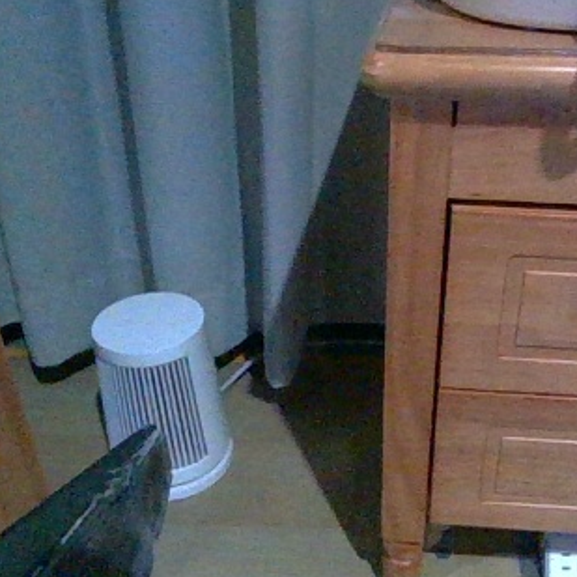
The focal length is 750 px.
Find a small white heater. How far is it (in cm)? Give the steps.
Pixel: (155, 363)
Edges: (138, 295), (182, 497)
Apparent size = √((182 − 138)² + (497 − 295)²) = 207 px
Physical size ≈ 21.9 cm
Depth = focal length × physical size ÷ apparent size = 750 × 21.9 ÷ 207 = 79.3 cm
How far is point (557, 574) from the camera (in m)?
0.655
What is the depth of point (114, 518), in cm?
8.3
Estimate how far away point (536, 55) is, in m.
0.391
